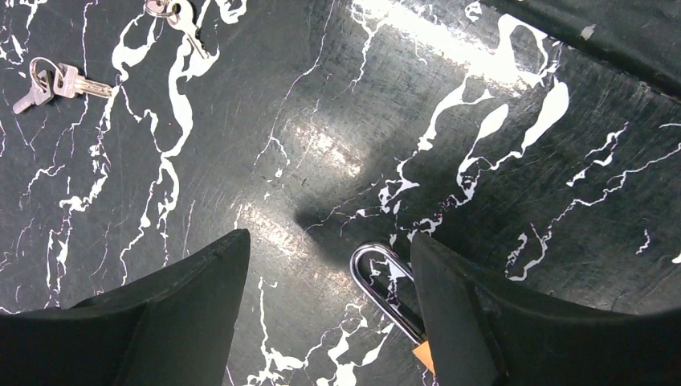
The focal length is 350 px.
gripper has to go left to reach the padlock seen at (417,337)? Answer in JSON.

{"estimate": false}

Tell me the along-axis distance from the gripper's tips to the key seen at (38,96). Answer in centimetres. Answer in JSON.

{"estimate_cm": 9.9}

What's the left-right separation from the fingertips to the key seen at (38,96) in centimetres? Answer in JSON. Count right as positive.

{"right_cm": -17.9}

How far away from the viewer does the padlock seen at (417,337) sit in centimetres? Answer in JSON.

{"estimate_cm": 15.8}

